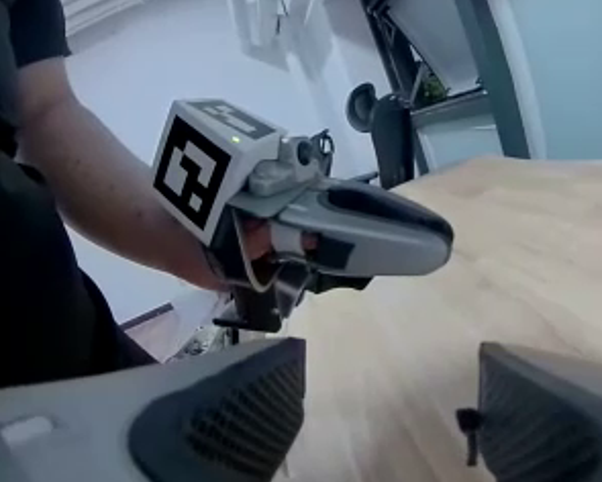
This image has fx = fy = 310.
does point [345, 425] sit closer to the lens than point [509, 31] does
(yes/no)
yes
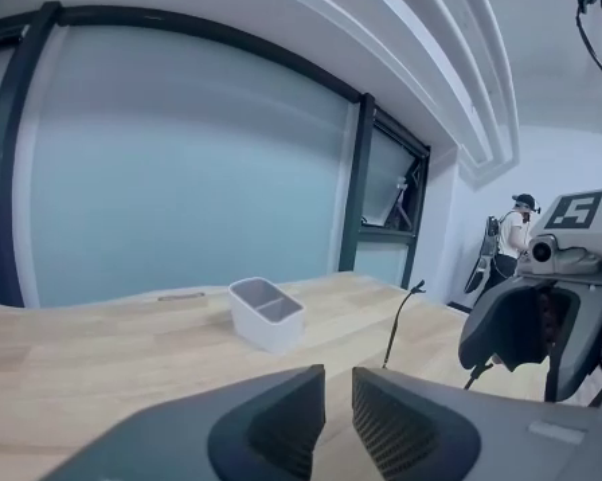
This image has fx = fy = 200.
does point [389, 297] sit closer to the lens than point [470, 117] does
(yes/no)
yes
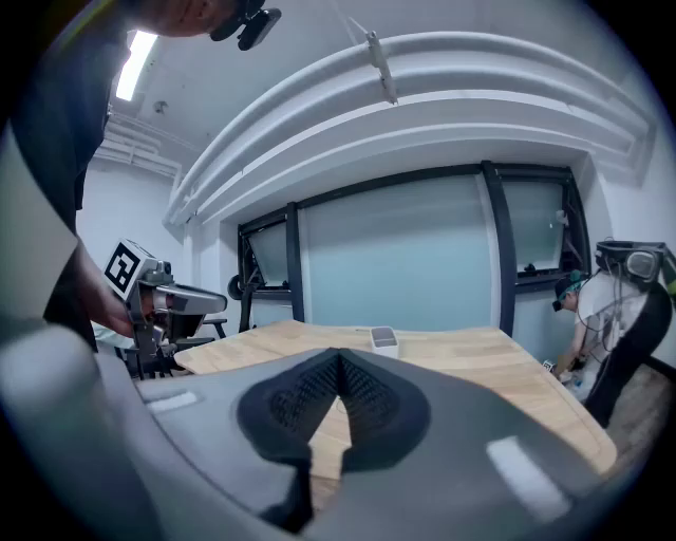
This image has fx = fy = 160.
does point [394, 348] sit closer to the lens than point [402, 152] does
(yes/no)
yes
